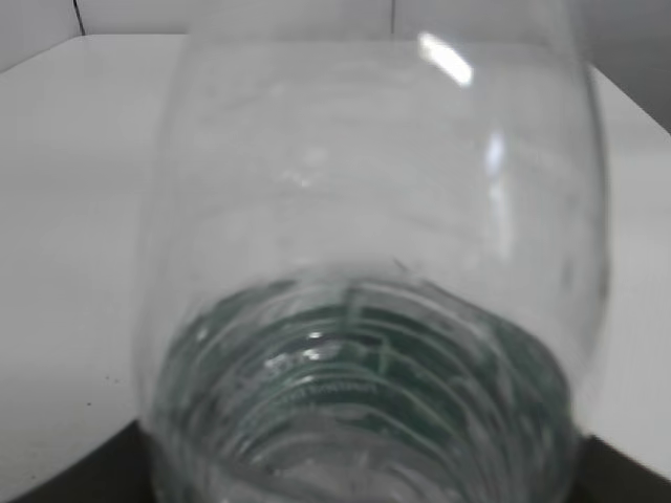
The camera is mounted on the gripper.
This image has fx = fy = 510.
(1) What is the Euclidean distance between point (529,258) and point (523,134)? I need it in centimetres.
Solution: 14.4 cm
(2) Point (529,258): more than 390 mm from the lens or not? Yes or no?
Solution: no
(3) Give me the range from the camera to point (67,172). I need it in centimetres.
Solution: 32.9 cm
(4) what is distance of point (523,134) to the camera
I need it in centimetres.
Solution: 36.4 cm
